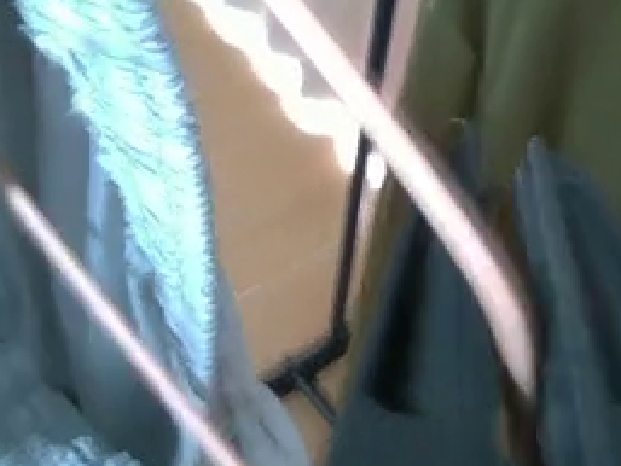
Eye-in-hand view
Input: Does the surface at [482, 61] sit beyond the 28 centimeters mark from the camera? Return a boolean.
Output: true
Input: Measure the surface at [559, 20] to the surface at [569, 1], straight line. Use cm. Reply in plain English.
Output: Approximately 1.4 centimeters.
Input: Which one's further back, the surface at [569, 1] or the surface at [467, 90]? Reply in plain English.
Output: That's the surface at [467, 90].
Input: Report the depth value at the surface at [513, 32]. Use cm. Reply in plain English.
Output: 47.4 centimeters from the camera.
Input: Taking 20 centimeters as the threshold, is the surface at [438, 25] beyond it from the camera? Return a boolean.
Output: true
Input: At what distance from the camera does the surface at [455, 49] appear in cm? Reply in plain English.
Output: I'd say 49.8 centimeters.
